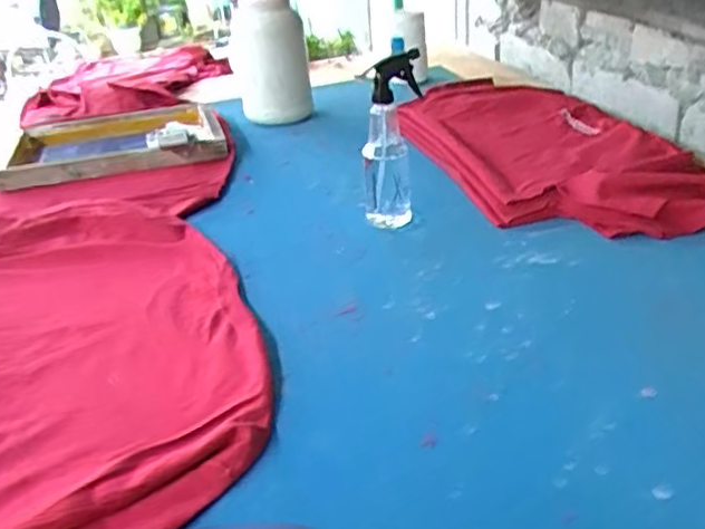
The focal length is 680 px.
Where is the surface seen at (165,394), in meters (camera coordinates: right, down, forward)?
(-0.190, 0.132, 0.703)

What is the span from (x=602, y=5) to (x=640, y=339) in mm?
1167

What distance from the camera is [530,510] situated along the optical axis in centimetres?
54.1

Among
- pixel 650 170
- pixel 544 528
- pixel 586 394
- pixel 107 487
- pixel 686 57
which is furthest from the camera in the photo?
pixel 686 57

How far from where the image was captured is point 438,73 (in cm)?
184.7

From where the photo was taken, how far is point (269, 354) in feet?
2.427

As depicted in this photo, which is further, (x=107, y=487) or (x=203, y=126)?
(x=203, y=126)

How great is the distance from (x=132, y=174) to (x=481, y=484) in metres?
0.887

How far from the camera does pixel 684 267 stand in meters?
0.845

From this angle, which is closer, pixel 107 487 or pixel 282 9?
pixel 107 487

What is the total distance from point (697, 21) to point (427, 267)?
0.869m

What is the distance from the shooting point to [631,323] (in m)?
0.752

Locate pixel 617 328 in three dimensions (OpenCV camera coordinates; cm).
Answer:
(29.5, 7.2, 74.2)

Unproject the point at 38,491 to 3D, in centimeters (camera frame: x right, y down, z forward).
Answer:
(-26.6, 19.2, 59.2)

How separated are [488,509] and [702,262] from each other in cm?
49.4

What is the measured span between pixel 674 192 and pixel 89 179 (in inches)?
37.82

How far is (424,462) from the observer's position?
59.8cm

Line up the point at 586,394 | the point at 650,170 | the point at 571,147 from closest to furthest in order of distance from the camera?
the point at 586,394, the point at 650,170, the point at 571,147

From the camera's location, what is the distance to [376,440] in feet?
2.054

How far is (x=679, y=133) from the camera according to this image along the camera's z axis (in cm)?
137.9

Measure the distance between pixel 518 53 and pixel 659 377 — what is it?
164.9 cm

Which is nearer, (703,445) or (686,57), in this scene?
(703,445)

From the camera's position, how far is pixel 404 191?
3.347ft
